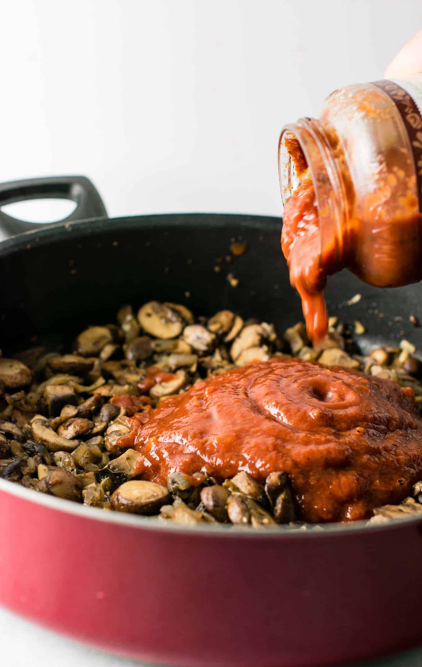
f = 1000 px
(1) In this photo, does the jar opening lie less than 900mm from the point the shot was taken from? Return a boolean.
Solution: True
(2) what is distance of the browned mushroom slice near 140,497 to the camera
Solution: Approx. 516mm
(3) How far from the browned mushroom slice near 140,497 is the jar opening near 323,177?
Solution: Approx. 188mm
